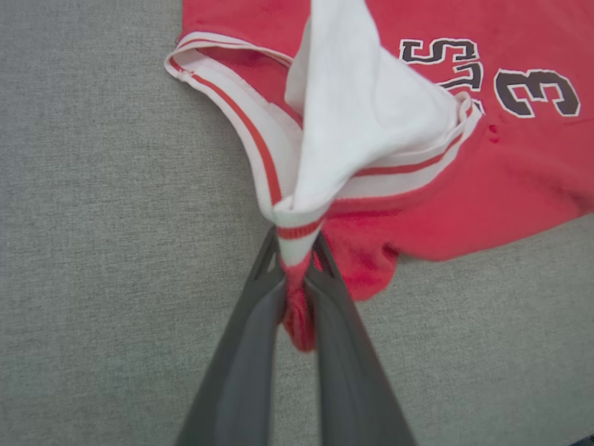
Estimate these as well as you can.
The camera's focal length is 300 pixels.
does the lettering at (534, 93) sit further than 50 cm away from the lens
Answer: No
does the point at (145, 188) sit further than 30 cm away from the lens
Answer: No
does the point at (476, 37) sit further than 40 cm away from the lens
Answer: No
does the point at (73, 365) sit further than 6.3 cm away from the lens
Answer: Yes
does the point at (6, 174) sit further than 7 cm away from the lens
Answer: Yes
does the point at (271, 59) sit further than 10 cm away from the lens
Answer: Yes
